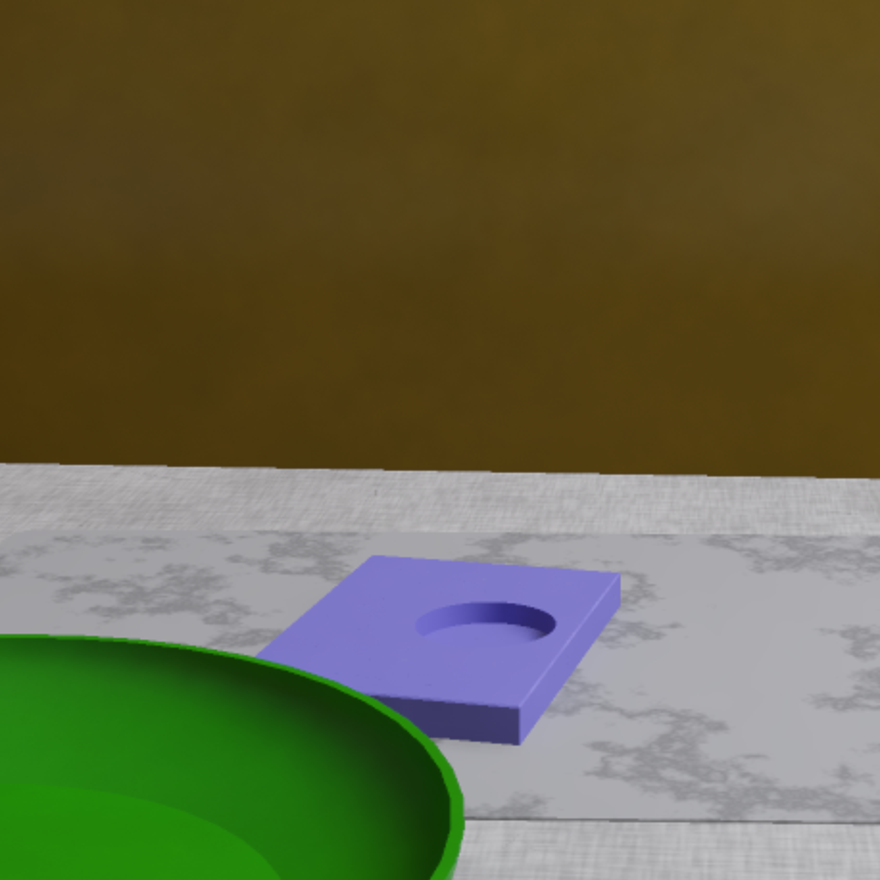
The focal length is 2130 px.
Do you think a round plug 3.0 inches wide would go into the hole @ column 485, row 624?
No
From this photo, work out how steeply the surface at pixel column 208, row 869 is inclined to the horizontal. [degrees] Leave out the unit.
0
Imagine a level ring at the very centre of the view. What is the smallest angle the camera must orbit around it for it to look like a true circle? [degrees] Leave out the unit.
76
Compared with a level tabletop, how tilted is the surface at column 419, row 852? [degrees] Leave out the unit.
41
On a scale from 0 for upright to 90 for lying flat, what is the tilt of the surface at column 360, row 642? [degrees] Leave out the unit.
90
